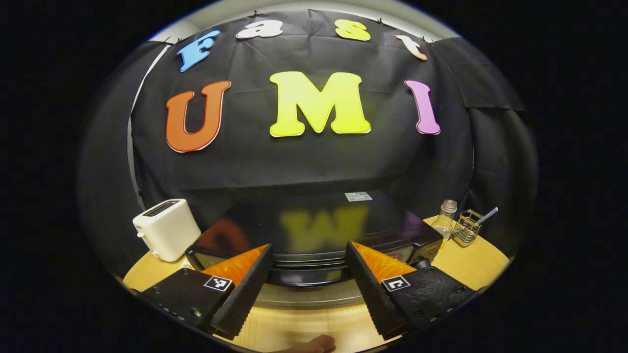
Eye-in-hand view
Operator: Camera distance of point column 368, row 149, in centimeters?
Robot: 47.9 cm
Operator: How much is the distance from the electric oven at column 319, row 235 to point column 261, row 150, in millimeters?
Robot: 367 mm
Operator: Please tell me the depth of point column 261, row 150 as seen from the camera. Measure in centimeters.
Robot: 45.4 cm
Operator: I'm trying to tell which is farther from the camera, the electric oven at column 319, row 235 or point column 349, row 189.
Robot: Point column 349, row 189
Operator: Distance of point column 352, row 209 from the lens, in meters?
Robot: 0.237 m
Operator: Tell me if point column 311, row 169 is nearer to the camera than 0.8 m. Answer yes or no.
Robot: Yes
